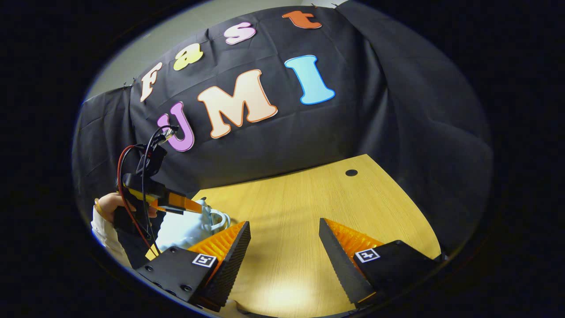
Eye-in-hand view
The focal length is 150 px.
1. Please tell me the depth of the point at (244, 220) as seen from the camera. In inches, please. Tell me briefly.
Around 21.0in.
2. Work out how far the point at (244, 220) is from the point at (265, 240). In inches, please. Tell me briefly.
Approximately 6.3in.
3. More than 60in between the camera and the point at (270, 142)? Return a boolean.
False
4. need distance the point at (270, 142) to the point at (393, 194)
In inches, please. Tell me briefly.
Close to 24.3in.
